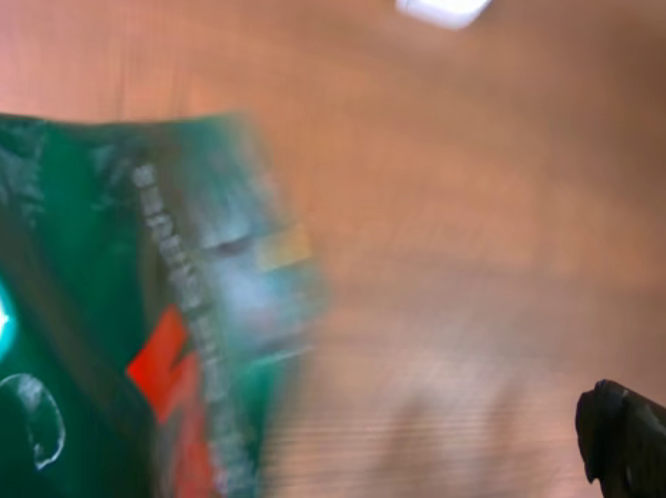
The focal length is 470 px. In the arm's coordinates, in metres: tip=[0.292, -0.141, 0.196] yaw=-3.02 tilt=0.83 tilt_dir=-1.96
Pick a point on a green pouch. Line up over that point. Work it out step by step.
Green pouch: at (42, 291)
Spot straight below the gripper: (198, 370)
Error right in the image ~ -0.084 m
Error up in the image ~ 0.041 m
Image right, in the arm's axes = (cos(yaw), sin(yaw)) = (cos(-3.02), sin(-3.02)) = (-0.993, -0.121)
Image up, in the arm's axes = (-sin(yaw), cos(yaw)) = (0.121, -0.993)
Move = error right * image right + error up * image up = -0.084 * (-0.993, -0.121) + 0.041 * (0.121, -0.993) = (0.088, -0.031) m
Goal = tip + move = (0.292, -0.141) + (0.088, -0.031) = (0.380, -0.172) m
Distance to move = sqrt(0.088**2 + (-0.031)**2) = 0.093 m
Lined up before moving (within 0.02 m)? 0.093 >= 0.02, so no
